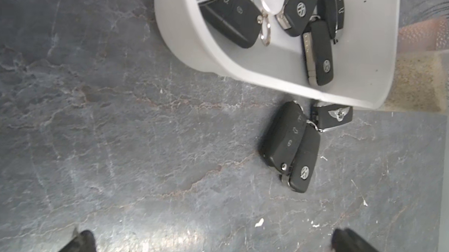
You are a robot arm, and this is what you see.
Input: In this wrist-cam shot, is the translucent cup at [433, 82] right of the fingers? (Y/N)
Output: Y
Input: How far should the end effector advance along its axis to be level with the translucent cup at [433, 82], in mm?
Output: 166 millimetres
